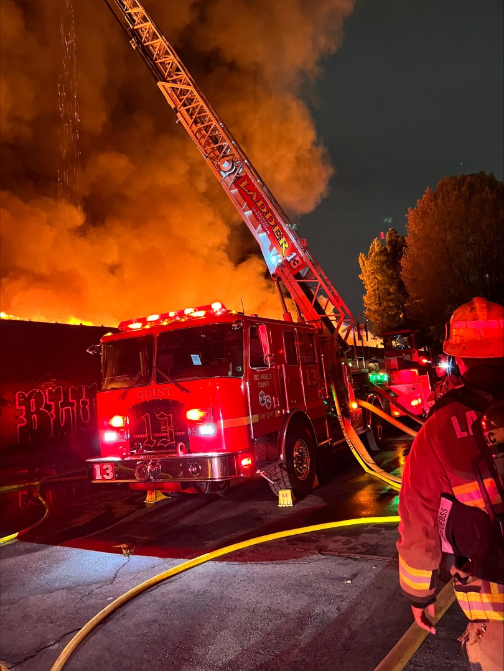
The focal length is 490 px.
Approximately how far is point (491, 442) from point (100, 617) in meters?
3.18

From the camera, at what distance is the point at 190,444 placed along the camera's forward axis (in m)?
5.49

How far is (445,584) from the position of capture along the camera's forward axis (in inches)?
135

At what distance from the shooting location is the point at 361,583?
380cm

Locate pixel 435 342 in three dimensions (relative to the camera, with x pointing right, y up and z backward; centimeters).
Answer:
(1009, -41, -2692)

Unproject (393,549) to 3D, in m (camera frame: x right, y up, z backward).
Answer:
(1.28, -1.93, -4.41)

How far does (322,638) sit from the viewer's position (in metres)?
3.09

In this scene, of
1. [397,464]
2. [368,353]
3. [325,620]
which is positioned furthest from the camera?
[368,353]

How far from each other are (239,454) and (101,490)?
4.09 meters

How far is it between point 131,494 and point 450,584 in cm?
566

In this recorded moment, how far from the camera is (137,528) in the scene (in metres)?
5.83

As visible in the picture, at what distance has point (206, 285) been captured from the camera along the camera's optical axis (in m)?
18.5

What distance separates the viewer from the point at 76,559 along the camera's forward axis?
4.96 meters

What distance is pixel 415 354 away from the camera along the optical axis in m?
11.9

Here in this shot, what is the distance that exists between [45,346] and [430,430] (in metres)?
11.0

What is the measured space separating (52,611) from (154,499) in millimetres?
3192

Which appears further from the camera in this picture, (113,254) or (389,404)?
(113,254)

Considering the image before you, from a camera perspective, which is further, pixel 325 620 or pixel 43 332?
pixel 43 332

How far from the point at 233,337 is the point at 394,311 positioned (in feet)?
77.8

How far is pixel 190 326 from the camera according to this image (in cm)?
584

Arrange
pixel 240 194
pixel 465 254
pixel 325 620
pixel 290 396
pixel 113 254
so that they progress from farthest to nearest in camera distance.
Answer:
1. pixel 465 254
2. pixel 113 254
3. pixel 240 194
4. pixel 290 396
5. pixel 325 620

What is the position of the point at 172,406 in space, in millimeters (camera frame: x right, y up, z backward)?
(-921, -823, -5672)

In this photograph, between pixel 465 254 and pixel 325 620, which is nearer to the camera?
pixel 325 620
